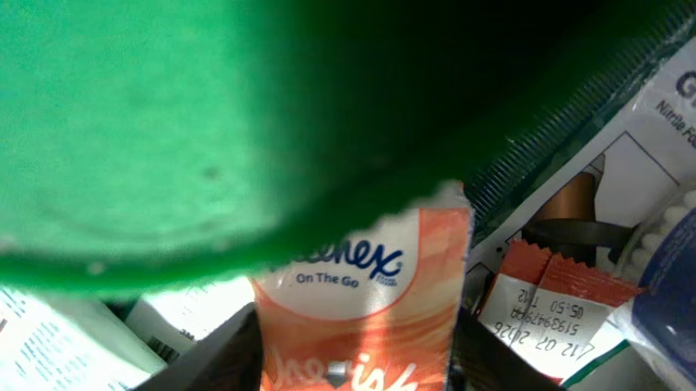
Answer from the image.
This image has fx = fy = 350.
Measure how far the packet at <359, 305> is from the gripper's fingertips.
23 millimetres
